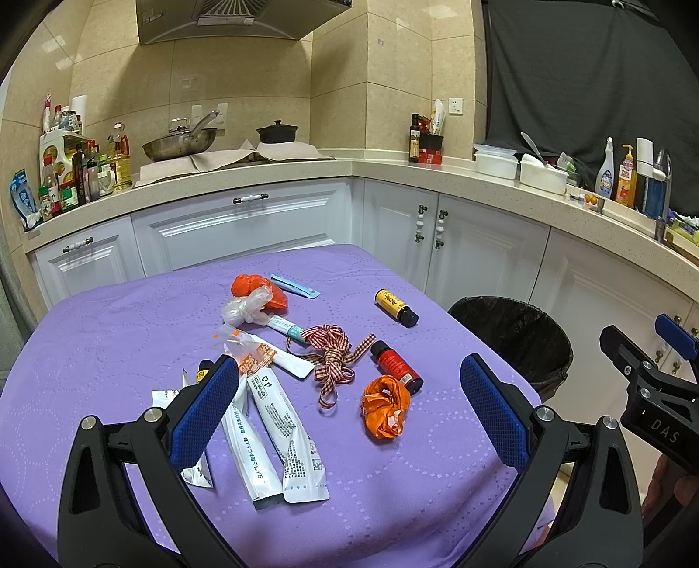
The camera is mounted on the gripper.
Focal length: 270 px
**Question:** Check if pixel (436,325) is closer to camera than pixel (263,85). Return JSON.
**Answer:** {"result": true}

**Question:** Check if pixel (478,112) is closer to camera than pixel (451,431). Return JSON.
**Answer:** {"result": false}

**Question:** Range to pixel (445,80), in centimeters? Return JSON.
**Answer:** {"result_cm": 103.3}

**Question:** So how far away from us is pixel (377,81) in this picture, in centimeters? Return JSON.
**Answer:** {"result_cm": 93.6}

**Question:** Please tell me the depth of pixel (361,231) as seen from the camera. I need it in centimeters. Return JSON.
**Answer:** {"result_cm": 106.3}

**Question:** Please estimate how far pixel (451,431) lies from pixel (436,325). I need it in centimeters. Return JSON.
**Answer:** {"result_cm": 16.6}

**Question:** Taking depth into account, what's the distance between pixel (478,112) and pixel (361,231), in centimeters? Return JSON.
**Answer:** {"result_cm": 84.6}

